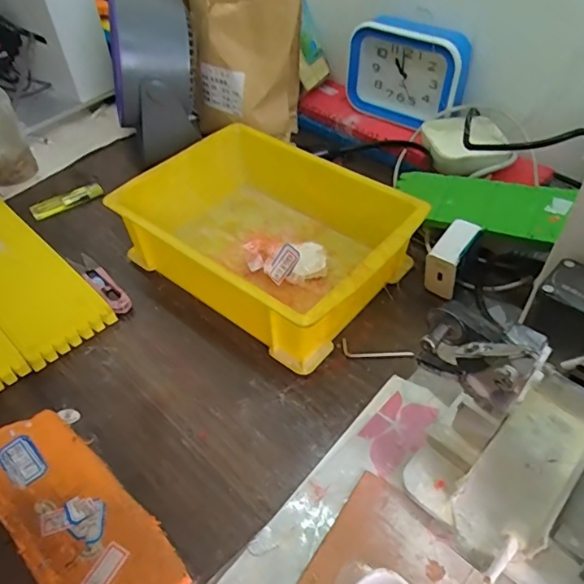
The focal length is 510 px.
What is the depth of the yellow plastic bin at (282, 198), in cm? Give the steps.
Edge pixels: (109, 193), (333, 348)
Real size: about 26.0 cm
Size in pixels = sqrt((333 - 109)^2 + (348 - 193)^2) = 272 px
Depth = focal length * real size / size in pixels = 510 * 26.0 / 272 = 48.8 cm
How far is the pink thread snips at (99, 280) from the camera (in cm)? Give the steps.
Edge pixels: (81, 256), (131, 310)
Real size: about 7.0 cm
Size in pixels = sqrt((131 - 81)^2 + (310 - 256)^2) = 74 px
Depth = focal length * real size / size in pixels = 510 * 7.0 / 74 = 48.2 cm
